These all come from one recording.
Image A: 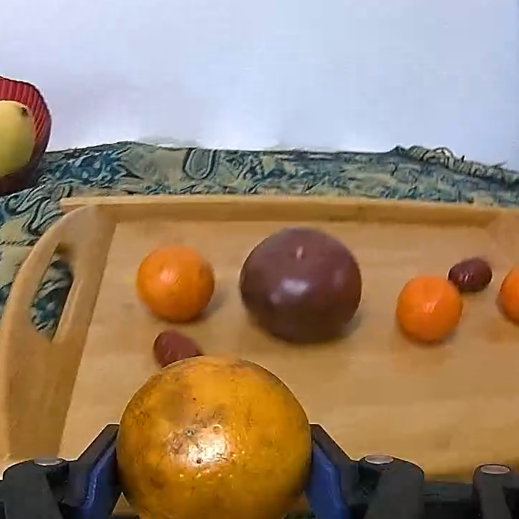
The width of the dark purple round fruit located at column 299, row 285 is 6.2 cm.
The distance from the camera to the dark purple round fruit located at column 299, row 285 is 25.7 cm.
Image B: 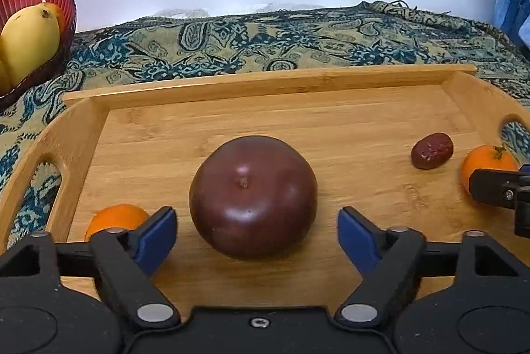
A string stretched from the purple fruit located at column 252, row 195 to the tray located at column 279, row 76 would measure 14.5 cm.
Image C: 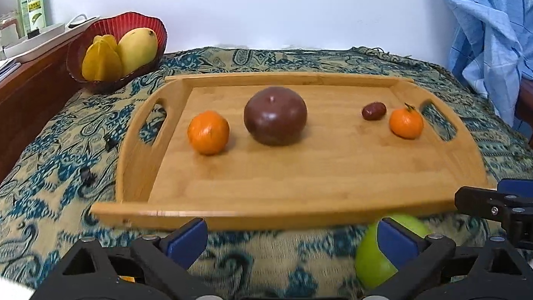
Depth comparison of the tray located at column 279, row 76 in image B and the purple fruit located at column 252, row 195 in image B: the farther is the tray.
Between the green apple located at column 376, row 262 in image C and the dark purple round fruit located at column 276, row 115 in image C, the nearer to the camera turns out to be the green apple.
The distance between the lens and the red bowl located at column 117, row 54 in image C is 39.7 cm.
